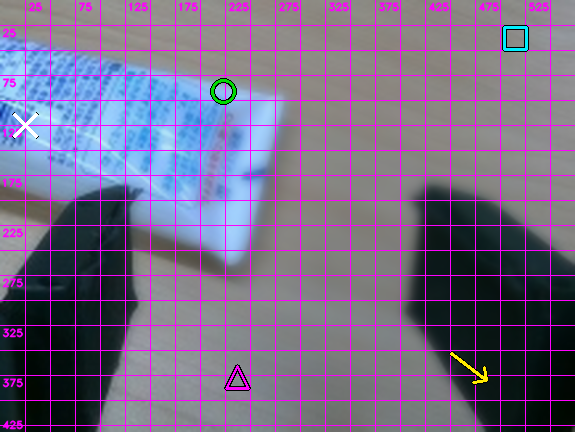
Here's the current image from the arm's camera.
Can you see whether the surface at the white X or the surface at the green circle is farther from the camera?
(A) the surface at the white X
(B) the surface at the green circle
B
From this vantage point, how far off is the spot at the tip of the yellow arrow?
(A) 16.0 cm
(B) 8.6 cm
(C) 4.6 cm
B
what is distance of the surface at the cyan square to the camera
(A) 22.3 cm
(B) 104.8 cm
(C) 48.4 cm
A
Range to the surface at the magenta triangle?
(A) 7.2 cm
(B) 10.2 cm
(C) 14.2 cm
C
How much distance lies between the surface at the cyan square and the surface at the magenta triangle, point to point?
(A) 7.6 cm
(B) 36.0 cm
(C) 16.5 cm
C
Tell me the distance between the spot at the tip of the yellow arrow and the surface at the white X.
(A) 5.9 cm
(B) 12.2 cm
B
